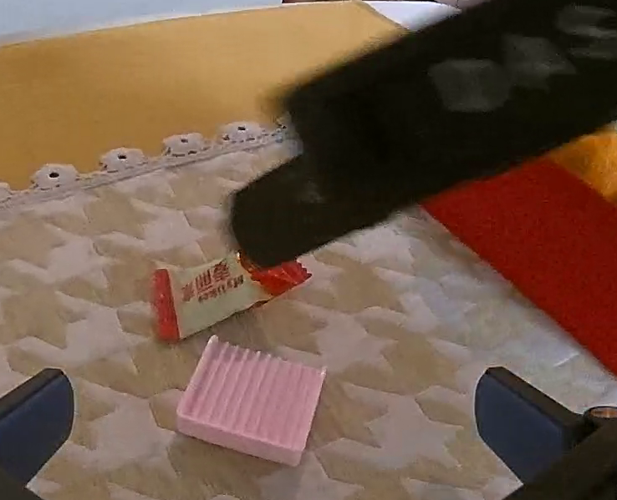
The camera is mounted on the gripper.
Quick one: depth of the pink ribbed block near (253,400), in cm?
The camera is 20.1 cm from the pink ribbed block near (253,400).
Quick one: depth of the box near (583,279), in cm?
The camera is 24.4 cm from the box near (583,279).
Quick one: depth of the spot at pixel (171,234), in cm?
The camera is 26.7 cm from the spot at pixel (171,234).
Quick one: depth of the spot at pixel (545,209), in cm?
The camera is 25.1 cm from the spot at pixel (545,209).
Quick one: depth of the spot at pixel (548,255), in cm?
The camera is 25.5 cm from the spot at pixel (548,255).
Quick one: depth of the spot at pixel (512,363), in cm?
The camera is 24.1 cm from the spot at pixel (512,363).
